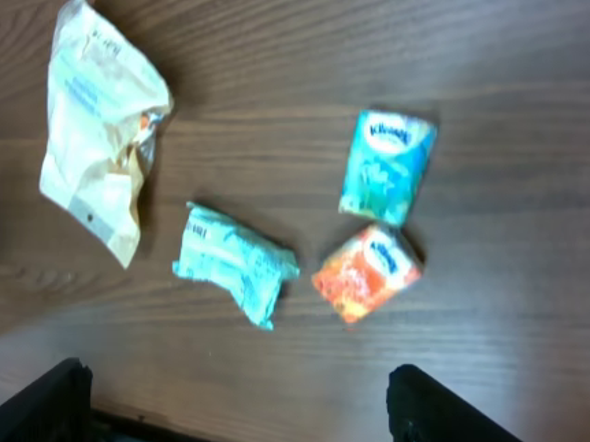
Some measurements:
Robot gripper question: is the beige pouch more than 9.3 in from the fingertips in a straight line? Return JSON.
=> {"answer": true}
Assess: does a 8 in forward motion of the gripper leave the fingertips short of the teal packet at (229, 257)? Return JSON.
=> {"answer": true}
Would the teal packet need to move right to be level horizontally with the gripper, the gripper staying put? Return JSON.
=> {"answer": true}
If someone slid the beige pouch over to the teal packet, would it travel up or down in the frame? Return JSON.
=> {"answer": "down"}
